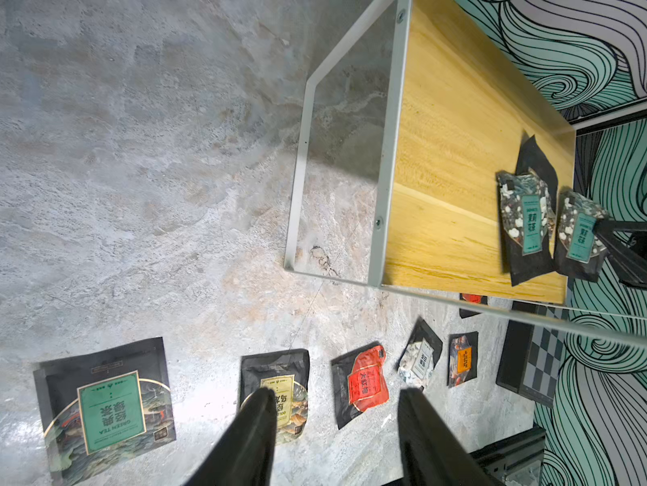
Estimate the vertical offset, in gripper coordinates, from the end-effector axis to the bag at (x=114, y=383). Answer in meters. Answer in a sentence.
You'd move 0.105 meters down.
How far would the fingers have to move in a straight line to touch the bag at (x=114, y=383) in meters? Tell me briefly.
Close to 0.228 meters.
